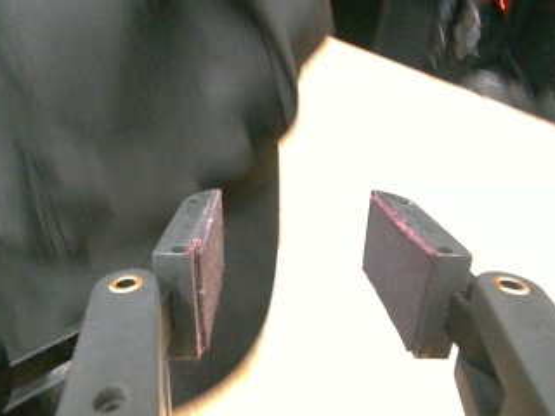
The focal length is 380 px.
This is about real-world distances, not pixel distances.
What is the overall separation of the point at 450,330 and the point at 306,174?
28.9 cm

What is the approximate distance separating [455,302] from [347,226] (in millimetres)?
242

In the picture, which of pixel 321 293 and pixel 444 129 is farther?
pixel 444 129

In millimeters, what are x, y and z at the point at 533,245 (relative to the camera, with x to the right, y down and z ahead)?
(199, 29, 299)

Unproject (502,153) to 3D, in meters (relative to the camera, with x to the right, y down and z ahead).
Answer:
(0.220, -0.054, 0.375)

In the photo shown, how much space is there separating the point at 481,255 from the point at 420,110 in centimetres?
20.0

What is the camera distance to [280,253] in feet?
0.973

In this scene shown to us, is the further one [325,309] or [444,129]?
[444,129]

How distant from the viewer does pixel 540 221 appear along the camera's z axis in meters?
0.315

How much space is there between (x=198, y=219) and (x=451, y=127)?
15.16 inches

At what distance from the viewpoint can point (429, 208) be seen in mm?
327

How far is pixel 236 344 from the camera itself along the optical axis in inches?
9.77

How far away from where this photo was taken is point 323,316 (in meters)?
0.261

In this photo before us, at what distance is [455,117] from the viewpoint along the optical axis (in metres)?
0.418

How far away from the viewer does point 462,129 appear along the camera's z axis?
1.319ft

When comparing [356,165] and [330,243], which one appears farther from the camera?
[356,165]

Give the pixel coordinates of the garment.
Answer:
(71, 174)

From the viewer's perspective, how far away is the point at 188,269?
7.4cm
